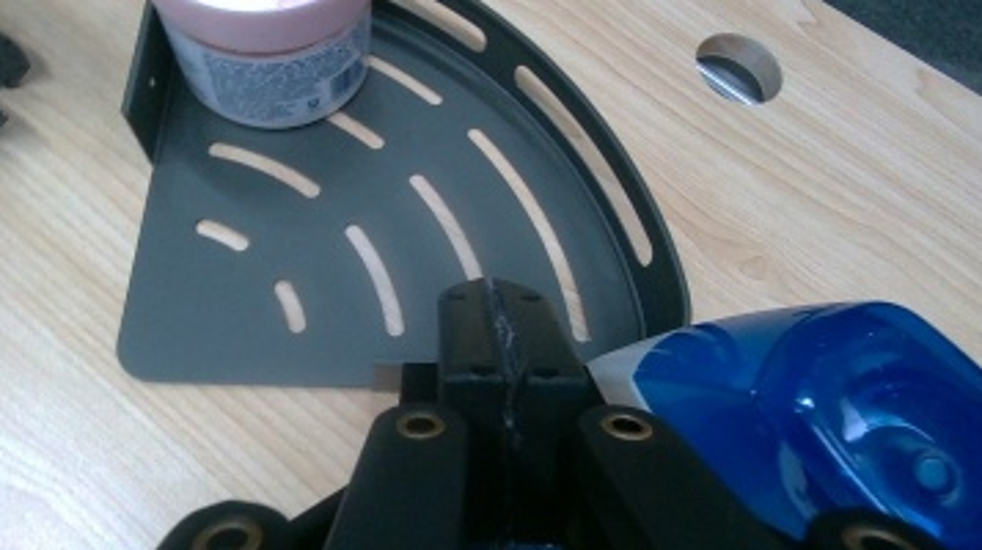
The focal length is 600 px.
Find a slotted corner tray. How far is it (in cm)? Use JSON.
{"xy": [290, 281], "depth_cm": 25.8}
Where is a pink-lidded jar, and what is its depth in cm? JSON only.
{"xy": [268, 34], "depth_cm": 22.7}
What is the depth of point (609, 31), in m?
0.331
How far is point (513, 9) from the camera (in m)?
0.330
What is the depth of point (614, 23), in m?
0.333
